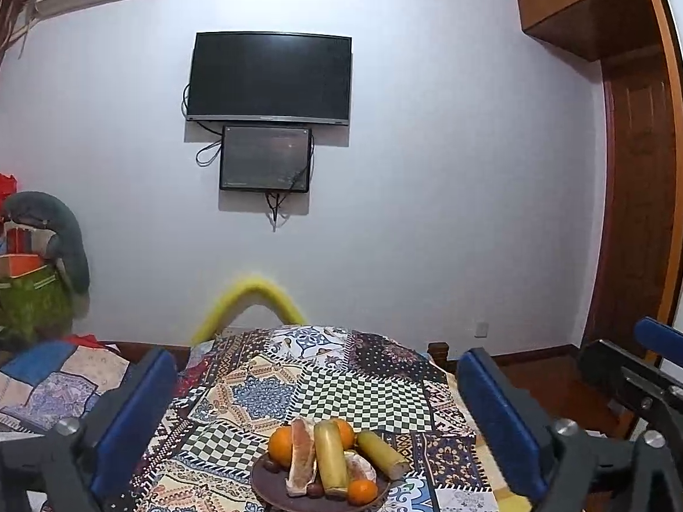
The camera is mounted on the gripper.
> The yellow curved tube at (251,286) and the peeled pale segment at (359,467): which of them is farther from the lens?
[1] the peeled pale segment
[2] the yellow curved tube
2
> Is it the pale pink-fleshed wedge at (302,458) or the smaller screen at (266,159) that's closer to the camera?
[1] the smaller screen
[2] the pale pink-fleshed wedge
2
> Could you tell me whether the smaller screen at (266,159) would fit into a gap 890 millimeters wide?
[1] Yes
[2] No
1
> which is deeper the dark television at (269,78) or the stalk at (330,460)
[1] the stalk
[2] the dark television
2
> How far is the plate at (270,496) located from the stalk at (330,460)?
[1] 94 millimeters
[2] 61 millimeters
1
